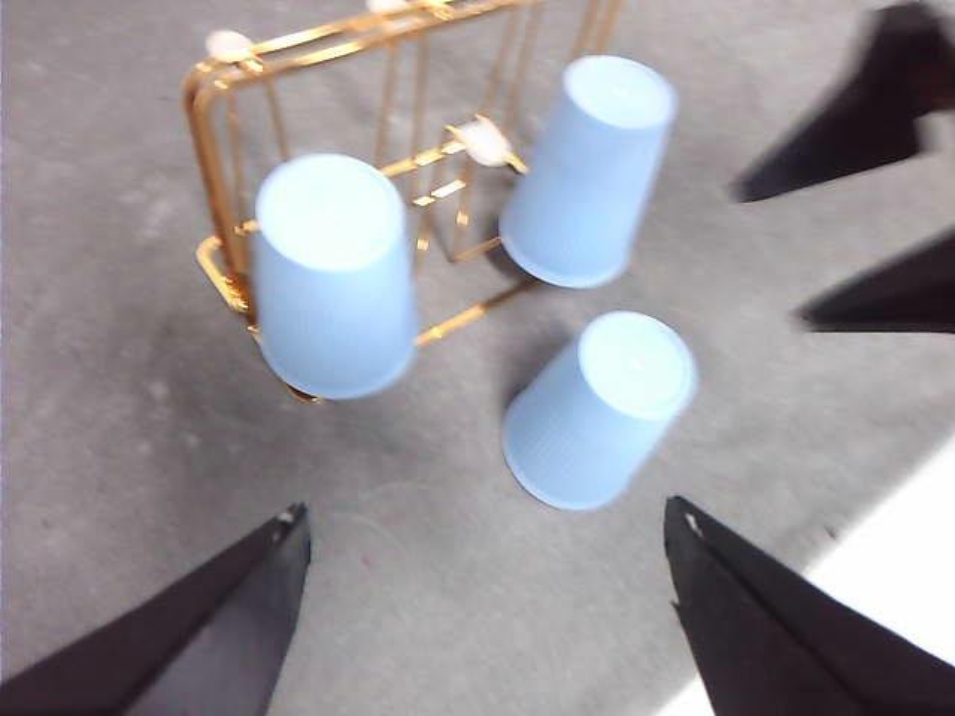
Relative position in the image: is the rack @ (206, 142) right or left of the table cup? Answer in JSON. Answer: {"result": "left"}
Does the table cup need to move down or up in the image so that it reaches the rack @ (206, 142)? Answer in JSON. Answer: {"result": "up"}
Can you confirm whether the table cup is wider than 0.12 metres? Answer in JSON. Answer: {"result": false}
